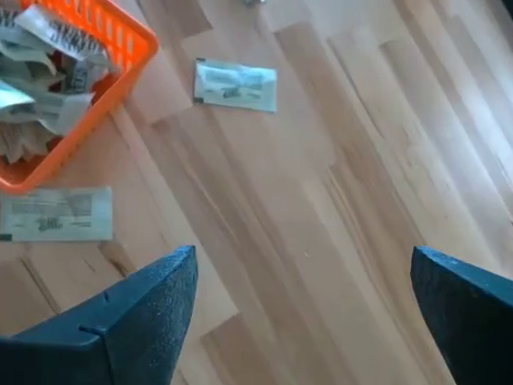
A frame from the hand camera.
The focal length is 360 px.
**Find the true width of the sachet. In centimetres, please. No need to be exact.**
3 centimetres

